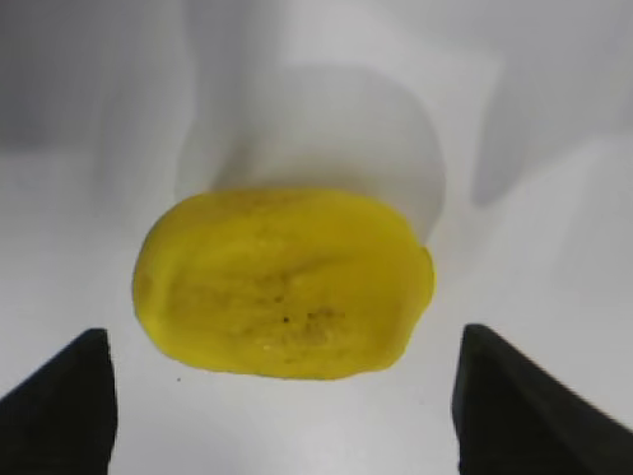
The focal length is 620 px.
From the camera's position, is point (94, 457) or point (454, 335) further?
point (454, 335)

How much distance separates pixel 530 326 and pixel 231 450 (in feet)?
0.33

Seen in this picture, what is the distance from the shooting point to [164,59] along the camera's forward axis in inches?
6.75

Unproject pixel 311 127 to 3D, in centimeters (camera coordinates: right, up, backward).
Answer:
(-0.1, 3.0, -17.2)

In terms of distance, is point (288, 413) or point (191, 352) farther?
point (288, 413)

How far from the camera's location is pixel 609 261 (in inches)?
6.71

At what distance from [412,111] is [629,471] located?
0.11 meters

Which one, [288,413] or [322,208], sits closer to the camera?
[322,208]

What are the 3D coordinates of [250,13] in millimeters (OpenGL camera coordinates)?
(-18, 60, -166)

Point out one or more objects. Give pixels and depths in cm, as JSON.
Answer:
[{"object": "lemon", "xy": [284, 280], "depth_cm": 12.6}]

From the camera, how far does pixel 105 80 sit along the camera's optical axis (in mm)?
175

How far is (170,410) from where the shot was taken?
0.664 feet

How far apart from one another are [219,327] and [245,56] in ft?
0.26

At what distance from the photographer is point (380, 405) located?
19.1 centimetres

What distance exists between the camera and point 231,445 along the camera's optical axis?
0.20 m

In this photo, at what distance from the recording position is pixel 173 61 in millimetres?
171

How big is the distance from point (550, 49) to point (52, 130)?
13.8 centimetres

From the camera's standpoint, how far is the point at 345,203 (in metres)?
0.14
